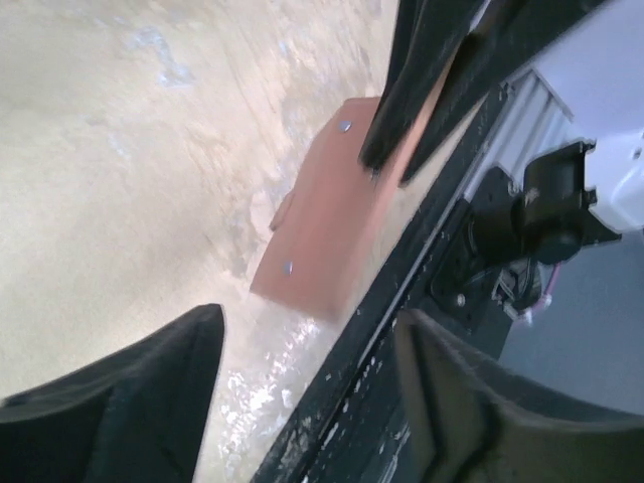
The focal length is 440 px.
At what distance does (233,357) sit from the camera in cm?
33.0

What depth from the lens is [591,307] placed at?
1.753 ft

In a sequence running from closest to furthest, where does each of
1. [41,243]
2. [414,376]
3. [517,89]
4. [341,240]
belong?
[414,376], [341,240], [41,243], [517,89]

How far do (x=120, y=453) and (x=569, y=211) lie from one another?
0.36 metres

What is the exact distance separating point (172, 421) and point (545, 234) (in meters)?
0.35

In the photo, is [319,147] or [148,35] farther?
[148,35]

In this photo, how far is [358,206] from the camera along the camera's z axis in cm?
14.4

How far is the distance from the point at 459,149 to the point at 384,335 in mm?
248

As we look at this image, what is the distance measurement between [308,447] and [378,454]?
0.208ft

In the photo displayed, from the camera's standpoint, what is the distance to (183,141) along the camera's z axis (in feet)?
1.16

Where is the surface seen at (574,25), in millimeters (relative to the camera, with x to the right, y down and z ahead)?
(63, -54, 107)

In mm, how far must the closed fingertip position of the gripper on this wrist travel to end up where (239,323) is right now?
203

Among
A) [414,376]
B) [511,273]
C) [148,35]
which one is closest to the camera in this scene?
[414,376]

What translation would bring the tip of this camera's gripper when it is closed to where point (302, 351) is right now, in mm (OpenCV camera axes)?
(-12, 65, 208)

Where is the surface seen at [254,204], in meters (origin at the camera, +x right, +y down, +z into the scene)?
(-0.057, -0.031, 0.369)

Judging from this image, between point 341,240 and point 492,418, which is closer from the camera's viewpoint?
point 492,418

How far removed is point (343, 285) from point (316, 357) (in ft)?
0.79

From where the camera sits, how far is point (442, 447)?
0.298ft

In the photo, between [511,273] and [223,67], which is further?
[511,273]

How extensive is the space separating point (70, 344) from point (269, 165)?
20.5 centimetres

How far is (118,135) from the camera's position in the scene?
33.1 cm

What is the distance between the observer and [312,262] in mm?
158

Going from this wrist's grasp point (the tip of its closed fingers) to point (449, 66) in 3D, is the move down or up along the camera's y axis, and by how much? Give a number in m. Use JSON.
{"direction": "up", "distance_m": 0.076}

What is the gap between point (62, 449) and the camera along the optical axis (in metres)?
0.06

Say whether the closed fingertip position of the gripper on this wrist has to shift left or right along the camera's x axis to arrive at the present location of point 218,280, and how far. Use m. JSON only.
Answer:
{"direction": "left", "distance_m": 0.076}

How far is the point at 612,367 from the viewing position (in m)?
0.53

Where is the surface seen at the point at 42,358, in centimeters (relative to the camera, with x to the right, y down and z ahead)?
(-17.7, 7.4, 27.6)
